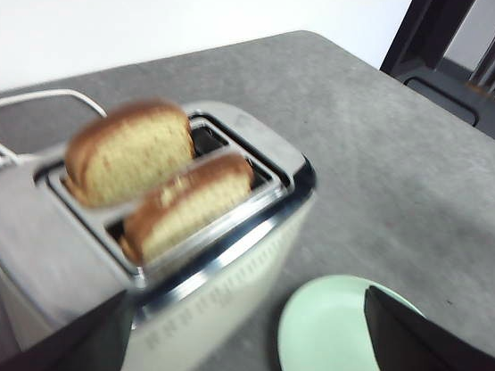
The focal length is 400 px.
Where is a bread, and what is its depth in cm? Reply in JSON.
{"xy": [131, 150], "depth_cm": 29.5}
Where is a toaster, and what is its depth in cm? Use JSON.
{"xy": [58, 261], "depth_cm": 24.3}
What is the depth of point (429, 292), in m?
0.545
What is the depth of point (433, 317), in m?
0.518
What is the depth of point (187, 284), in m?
0.256
